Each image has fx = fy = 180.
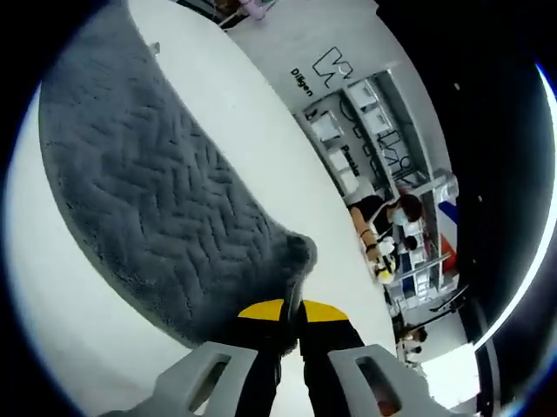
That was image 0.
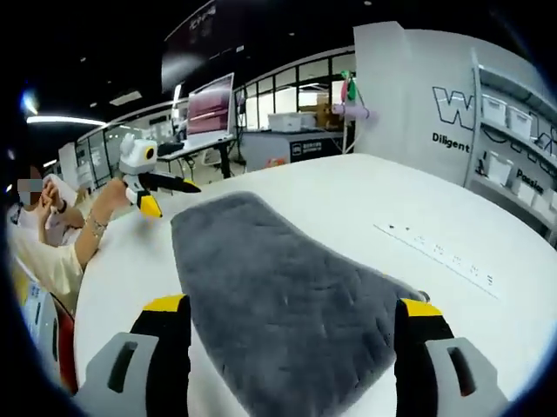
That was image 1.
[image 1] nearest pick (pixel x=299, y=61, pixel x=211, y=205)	pixel x=211, y=205
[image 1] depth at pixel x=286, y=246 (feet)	0.8
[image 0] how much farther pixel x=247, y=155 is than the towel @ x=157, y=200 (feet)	0.5
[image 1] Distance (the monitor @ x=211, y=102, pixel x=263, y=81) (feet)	17.6
